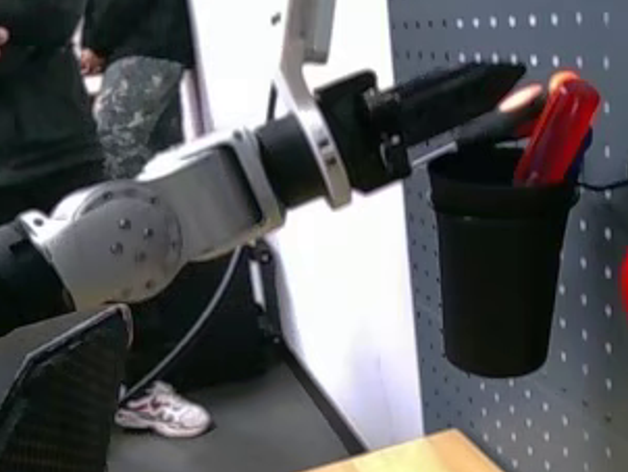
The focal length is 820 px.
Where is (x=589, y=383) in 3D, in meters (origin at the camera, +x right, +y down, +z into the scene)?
(0.178, 0.095, 0.522)

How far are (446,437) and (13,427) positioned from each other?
691 mm

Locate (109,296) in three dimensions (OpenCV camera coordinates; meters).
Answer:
(-0.094, 0.028, 0.378)

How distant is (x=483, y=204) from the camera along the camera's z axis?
401 millimetres

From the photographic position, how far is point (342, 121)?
402 mm

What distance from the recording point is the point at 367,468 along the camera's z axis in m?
0.696

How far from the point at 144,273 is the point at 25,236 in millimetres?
55

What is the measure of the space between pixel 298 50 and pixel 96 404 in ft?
1.084

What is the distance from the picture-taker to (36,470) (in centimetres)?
7.3

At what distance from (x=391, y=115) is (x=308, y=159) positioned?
46mm

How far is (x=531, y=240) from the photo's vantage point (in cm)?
40.8

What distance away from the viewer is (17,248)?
1.188ft

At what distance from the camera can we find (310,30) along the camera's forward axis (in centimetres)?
40.2

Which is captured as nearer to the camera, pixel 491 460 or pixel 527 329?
pixel 527 329

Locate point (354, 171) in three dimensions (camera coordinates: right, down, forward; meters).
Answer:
(0.020, -0.032, 0.407)

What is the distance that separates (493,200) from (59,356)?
1.110ft

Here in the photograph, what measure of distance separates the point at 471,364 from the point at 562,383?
12.7 cm

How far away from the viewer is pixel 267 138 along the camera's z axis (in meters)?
0.411

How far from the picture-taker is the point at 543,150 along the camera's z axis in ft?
1.282
